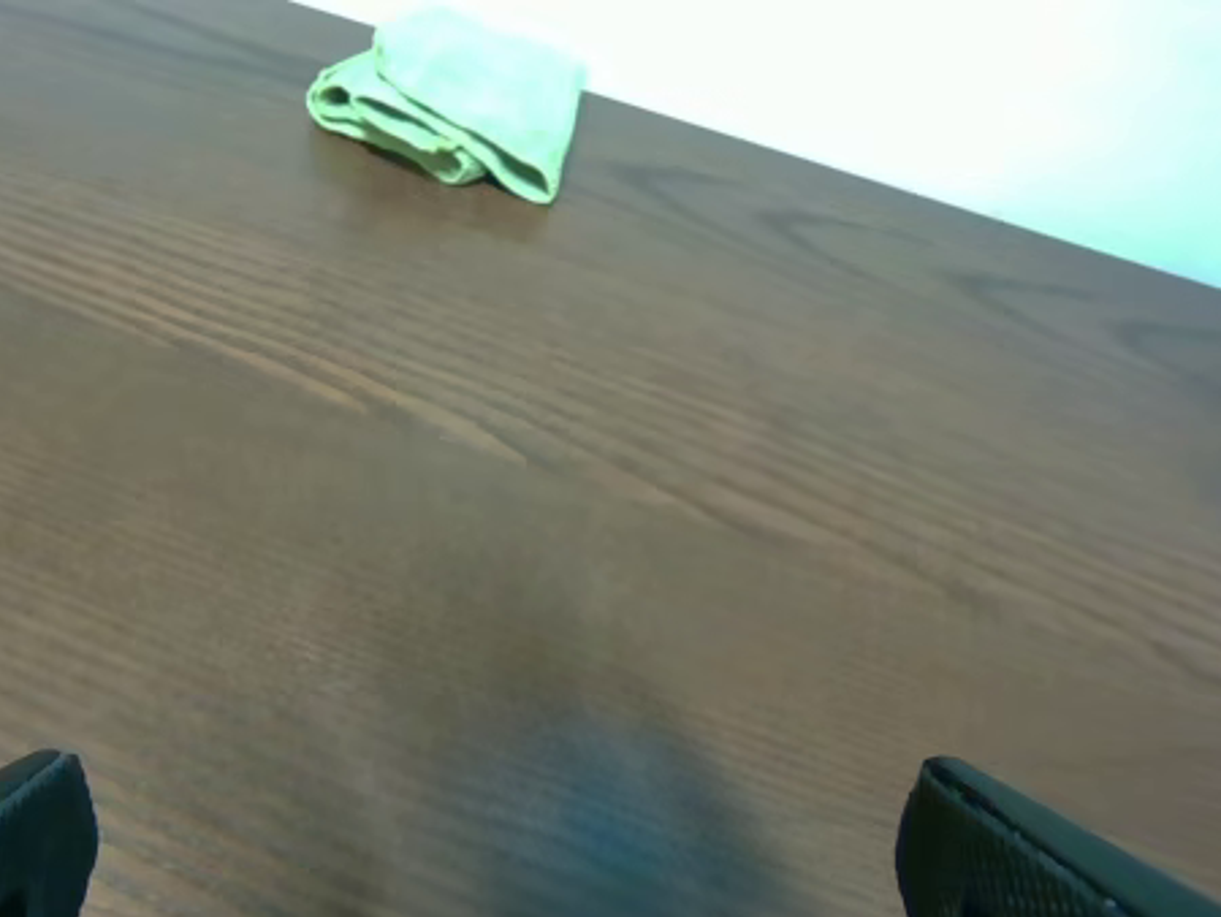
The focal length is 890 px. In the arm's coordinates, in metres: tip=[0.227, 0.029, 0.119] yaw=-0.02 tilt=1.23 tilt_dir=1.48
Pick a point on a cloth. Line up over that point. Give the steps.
Cloth: pixel (457, 96)
Where the gripper would land: below the image
Gap right in the image ~ 0.001 m
Gap up in the image ~ 0.403 m
Image right, in the arm's axes = (cos(yaw), sin(yaw)) = (cos(-0.02), sin(-0.02)) = (1.000, -0.020)
Image up, in the arm's axes = (-sin(yaw), cos(yaw)) = (0.020, 1.000)
Move = gap right * image right + gap up * image up = 0.001 * (1.000, -0.020) + 0.403 * (0.020, 1.000) = (0.009, 0.403) m
Target = tip + move = (0.227, 0.029) + (0.009, 0.403) = (0.236, 0.432) m
Distance to move = sqrt(0.009**2 + 0.403**2) = 0.403 m
Lined up before the move (within 0.02 m)? 0.403 >= 0.02, so no
